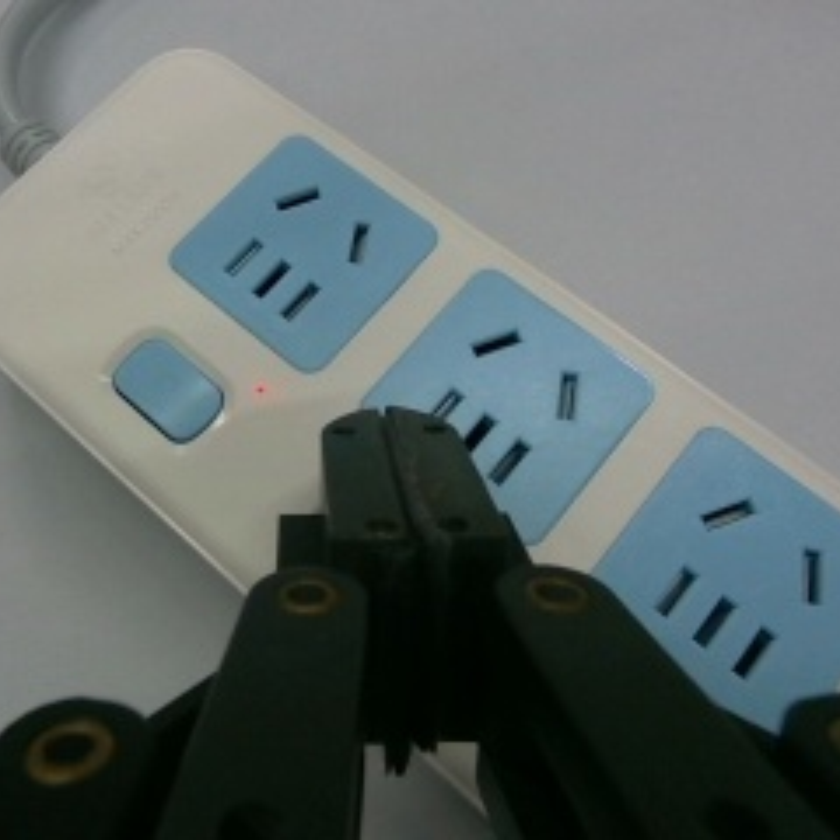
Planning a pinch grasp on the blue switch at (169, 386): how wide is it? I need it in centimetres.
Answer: I'd put it at 1.2 cm.
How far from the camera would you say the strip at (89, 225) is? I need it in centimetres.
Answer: Close to 13.2 cm.
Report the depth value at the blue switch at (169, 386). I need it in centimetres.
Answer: Looks like 12.1 cm.
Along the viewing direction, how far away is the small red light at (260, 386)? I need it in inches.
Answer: 4.7 in, roughly.
